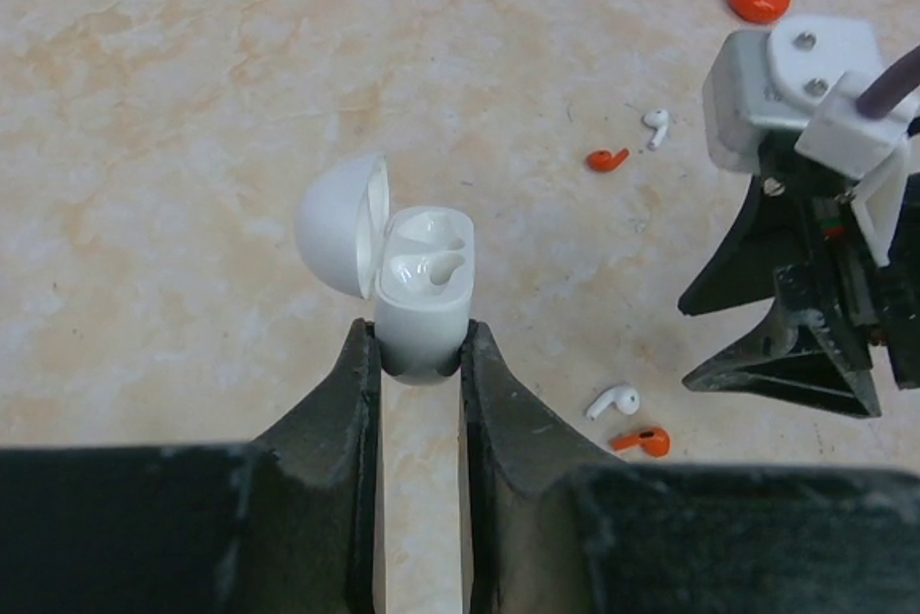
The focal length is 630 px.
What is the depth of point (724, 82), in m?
0.195
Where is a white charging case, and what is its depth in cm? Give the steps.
Position in the image: (410, 257)
Edge pixels: (333, 168), (461, 341)
Size in pixels = sqrt((461 - 333)^2 + (341 - 168)^2) = 215 px
True size ≈ 4.5 cm
Distance = focal length * true size / size in pixels = 630 * 4.5 / 215 = 13.2 cm
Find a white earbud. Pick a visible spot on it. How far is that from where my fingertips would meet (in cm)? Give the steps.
Where the fingertips would meet: at (428, 338), depth ≈ 14.9 cm
White earbud: at (624, 396), depth ≈ 35.7 cm
Ahead = object depth - fingertip depth = 35.7 - 14.9 = 20.8 cm
Right of the fingertips ≈ 11.4 cm
Down from the fingertips ≈ 6.1 cm
Distance = sqrt(ahead^2 + right^2 + down^2) = sqrt(20.8^2 + 11.4^2 + 6.1^2) = 24.5 cm
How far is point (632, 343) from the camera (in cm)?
37.8
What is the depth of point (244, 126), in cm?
41.8
